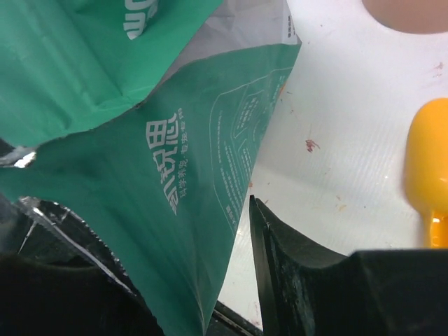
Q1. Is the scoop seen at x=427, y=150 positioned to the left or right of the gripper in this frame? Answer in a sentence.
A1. The scoop seen at x=427, y=150 lies to the gripper's right.

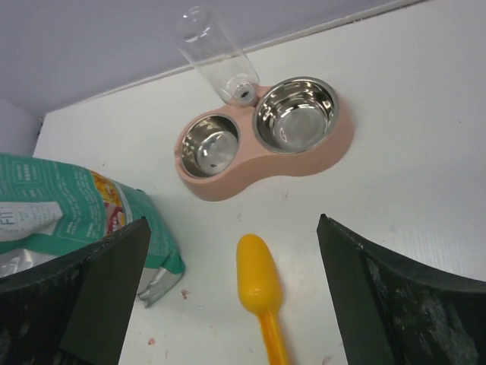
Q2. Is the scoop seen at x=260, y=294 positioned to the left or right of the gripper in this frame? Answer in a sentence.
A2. The scoop seen at x=260, y=294 lies to the gripper's right.

